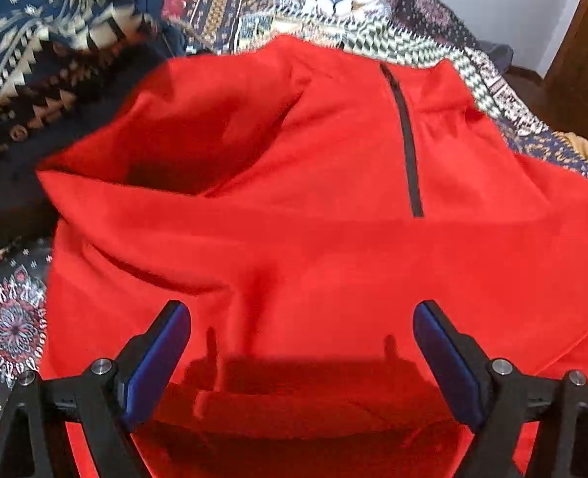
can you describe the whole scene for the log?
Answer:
A big red cloth is spread out in loose folds and takes up most of the view, with a dark strip running along its upper part. Patterned fabrics lie behind it and to the left, including a dark one at the upper left. Dark gripper fingers with bluish pads reach in from the bottom on both sides.
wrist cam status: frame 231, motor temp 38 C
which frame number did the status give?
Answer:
Frame 231
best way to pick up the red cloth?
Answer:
Pinch a raised fold and lift slowly.
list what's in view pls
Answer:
A large piece of red fabric with a dark strip on it, several patterned cloths around it, and the gripper's fingers at the bottom.
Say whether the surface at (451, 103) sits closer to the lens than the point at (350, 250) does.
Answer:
No
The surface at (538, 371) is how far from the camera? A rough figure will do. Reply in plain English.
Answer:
Approximately 0.14 meters.
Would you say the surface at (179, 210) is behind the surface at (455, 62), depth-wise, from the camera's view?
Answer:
No
